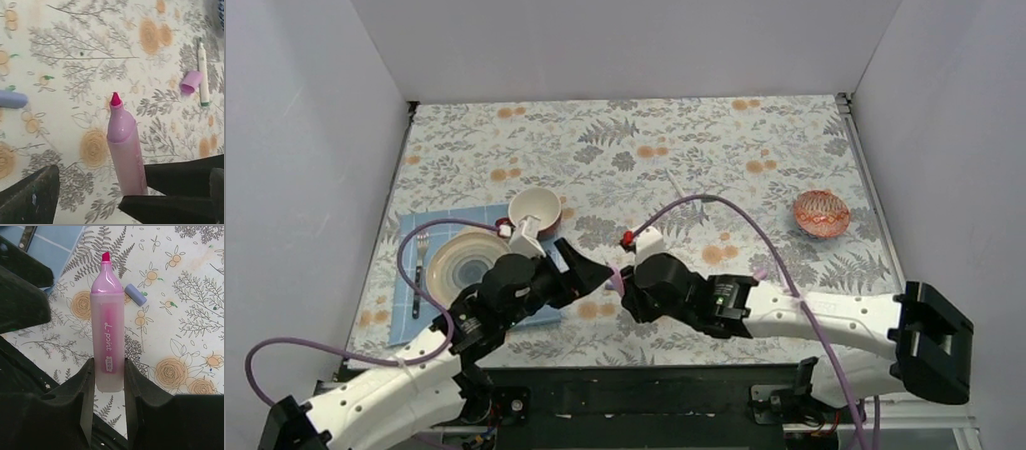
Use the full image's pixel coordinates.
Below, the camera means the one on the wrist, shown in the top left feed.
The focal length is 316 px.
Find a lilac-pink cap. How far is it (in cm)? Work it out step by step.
Pixel: (190, 83)
Edge pixels: (183, 94), (197, 71)
Span in pixels = sqrt((197 - 183)**2 + (94 - 71)**2) = 27 px
Actual span ~ 4.0 cm
Depth = focal length * actual span / span in pixels = 316 * 4.0 / 27 = 46.8 cm
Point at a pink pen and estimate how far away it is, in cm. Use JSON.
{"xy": [125, 153], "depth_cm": 18.2}
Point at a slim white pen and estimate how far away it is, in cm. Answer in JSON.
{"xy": [203, 73], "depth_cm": 51.2}
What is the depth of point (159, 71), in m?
0.425
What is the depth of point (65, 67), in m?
0.299
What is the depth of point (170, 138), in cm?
44.9
